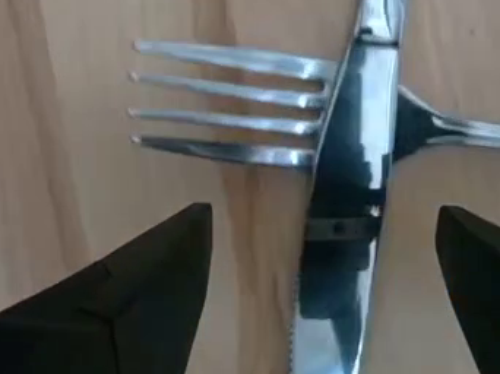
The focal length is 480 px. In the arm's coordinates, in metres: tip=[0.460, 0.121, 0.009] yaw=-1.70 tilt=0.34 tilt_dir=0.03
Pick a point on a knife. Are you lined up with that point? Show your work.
Knife: at (342, 180)
Going straight down, the gripper lands at: (327, 214)
Offset right in the picture ≈ 0.004 m
Offset up in the picture ≈ 0.009 m
Picture right, in the arm's axes = (cos(yaw), sin(yaw)) = (cos(-1.70), sin(-1.70)) = (-0.129, -0.992)
Picture up, in the arm's axes = (-sin(yaw), cos(yaw)) = (0.992, -0.129)
Move = offset right * picture right + offset up * picture up = 0.004 * (-0.129, -0.992) + 0.009 * (0.992, -0.129) = (0.008, -0.005) m
Goal = tip + move = (0.460, 0.121) + (0.008, -0.005) = (0.468, 0.116) m
Length of the move = sqrt(0.008^2 + (-0.005)^2) = 0.009 m
Lined up (within 0.02 m)? 0.009 < 0.02, so yes
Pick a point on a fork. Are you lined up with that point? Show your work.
Fork: at (301, 66)
Going straight down, the gripper lands at: (327, 214)
Offset right in the picture ≈ -0.006 m
Offset up in the picture ≈ 0.037 m
Picture right, in the arm's axes = (cos(yaw), sin(yaw)) = (cos(-1.70), sin(-1.70)) = (-0.129, -0.992)
Picture up, in the arm's axes = (-sin(yaw), cos(yaw)) = (0.992, -0.129)
Move = offset right * picture right + offset up * picture up = -0.006 * (-0.129, -0.992) + 0.037 * (0.992, -0.129) = (0.037, 0.001) m
Goal = tip + move = (0.460, 0.121) + (0.037, 0.001) = (0.497, 0.122) m
Length of the move = sqrt(0.037^2 + 0.001^2) = 0.037 m
Lined up (within 0.02 m)? 0.037 >= 0.02, so no
